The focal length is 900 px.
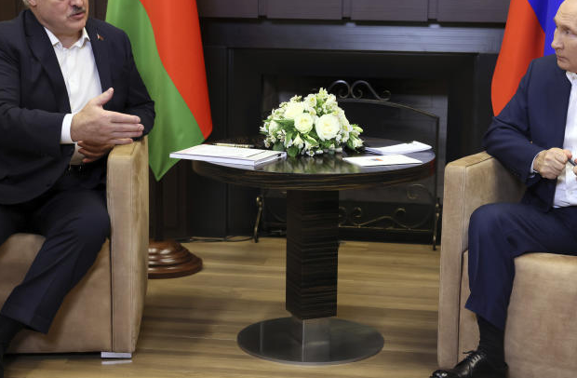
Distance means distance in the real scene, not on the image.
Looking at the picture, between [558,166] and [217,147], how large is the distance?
1.11 metres

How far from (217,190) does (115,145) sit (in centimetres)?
161

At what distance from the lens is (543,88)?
284 centimetres

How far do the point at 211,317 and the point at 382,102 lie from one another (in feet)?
5.12

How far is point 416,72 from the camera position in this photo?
4.35m

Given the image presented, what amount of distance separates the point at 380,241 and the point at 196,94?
1.30 metres

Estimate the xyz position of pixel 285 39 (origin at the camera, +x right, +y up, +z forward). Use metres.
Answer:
(-0.02, 0.72, 4.31)

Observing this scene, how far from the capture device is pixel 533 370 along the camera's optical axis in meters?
2.66

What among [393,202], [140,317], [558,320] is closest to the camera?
[558,320]

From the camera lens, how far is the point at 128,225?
281cm

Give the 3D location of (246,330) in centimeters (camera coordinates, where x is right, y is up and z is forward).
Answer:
(-15, -51, 321)

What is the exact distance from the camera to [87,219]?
274cm

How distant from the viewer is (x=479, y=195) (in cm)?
279

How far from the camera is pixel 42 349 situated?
2881mm

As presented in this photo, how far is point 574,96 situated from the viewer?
2.77 m

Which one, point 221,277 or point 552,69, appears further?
point 221,277

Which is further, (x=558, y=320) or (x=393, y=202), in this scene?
(x=393, y=202)

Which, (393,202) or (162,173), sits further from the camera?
(393,202)

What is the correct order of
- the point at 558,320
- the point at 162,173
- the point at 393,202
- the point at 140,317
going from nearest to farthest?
1. the point at 558,320
2. the point at 140,317
3. the point at 162,173
4. the point at 393,202

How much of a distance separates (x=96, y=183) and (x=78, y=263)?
0.38m

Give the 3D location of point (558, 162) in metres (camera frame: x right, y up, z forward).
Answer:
(0.79, 0.08, 2.63)

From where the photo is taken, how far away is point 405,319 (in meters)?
3.37

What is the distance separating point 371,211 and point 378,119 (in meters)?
0.47
